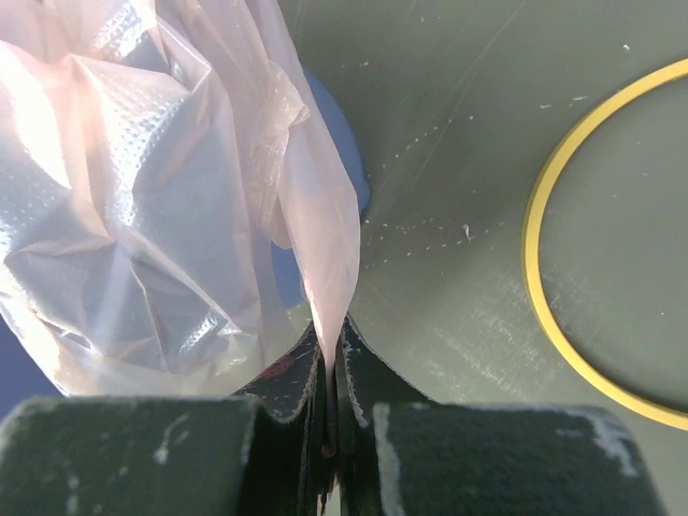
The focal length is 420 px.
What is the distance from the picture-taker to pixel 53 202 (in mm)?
100

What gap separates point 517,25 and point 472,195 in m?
0.127

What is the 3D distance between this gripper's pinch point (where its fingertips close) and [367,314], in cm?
22.0

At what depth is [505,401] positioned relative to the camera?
1.095 ft

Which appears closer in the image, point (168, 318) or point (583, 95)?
point (168, 318)

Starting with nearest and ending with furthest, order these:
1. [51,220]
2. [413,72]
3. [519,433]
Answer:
[519,433] → [51,220] → [413,72]

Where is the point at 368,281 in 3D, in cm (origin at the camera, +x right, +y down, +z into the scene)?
(2.1, 1.7, 36.3)

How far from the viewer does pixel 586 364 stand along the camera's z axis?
297 mm

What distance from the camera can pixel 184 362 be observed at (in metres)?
0.117

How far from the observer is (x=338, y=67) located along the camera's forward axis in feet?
1.158

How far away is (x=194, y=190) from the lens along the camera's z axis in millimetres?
103

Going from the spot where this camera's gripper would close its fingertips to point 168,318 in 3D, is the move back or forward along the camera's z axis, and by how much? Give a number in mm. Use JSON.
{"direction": "back", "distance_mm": 36}

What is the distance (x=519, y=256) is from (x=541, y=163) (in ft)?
0.231

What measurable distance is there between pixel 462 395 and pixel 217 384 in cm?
27.2

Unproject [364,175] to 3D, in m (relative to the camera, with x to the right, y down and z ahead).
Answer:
(0.018, -0.072, 0.354)

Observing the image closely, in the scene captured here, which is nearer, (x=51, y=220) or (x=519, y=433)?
(x=519, y=433)

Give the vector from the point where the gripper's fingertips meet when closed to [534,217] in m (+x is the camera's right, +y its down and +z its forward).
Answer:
(0.140, -0.052, 0.150)

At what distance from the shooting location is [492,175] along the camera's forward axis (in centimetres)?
32.2

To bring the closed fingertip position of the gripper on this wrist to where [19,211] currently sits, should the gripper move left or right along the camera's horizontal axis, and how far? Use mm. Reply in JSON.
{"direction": "left", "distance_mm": 72}

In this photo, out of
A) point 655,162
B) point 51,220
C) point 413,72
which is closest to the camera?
point 51,220

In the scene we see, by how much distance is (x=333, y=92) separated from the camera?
0.356 metres

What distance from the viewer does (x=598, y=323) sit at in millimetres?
307

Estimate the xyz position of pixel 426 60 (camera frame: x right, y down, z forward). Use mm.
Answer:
(65, -158, 330)

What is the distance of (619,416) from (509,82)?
26.2cm

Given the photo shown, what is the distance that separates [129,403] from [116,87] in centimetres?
8.5

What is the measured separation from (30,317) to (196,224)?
0.152ft
